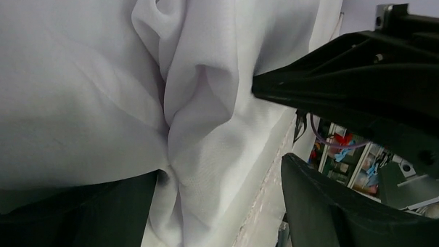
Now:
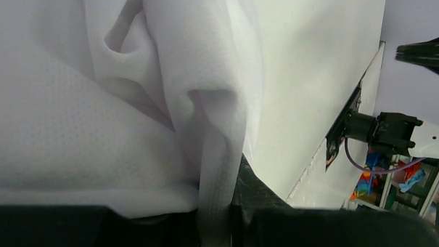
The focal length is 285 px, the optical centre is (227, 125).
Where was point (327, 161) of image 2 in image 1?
[294, 138]
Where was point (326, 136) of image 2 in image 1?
[297, 112]
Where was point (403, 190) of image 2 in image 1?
[337, 160]
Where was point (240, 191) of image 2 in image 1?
on the gripper
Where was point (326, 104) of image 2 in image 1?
hidden
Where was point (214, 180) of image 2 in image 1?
moved
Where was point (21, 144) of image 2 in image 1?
out of view
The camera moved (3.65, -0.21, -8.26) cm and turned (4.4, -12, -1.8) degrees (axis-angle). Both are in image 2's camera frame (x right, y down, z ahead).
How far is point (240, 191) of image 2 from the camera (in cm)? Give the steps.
Match in image 1: it moves with the camera, so can't triangulate
Depth by eye: about 9.1 cm
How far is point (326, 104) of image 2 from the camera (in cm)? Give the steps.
Match in image 1: hidden, so can't triangulate
Depth by eye: about 51.8 cm
